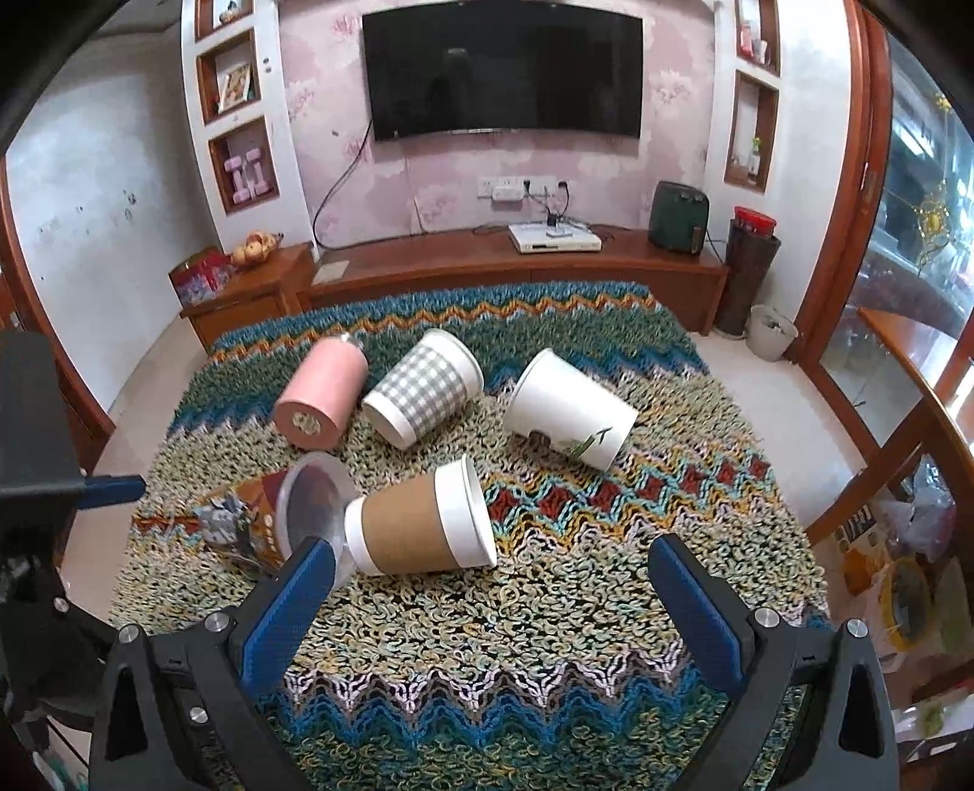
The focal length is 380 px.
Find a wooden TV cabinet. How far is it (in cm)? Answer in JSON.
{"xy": [518, 274], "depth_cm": 123.5}
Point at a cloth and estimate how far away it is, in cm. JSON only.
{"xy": [487, 670], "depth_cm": 19.7}
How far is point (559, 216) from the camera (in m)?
1.409
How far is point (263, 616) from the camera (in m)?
0.067
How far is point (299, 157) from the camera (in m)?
1.091
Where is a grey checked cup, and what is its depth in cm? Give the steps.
Pixel: (427, 390)
Edge pixels: (396, 364), (450, 416)
Size in the image = sqrt((450 - 396)^2 + (416 - 364)^2) = 75 px
True size: about 6.1 cm
Distance = focal length * true size / size in the image = 380 * 6.1 / 75 = 30.9 cm
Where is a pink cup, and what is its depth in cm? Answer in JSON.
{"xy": [320, 393], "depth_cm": 28.3}
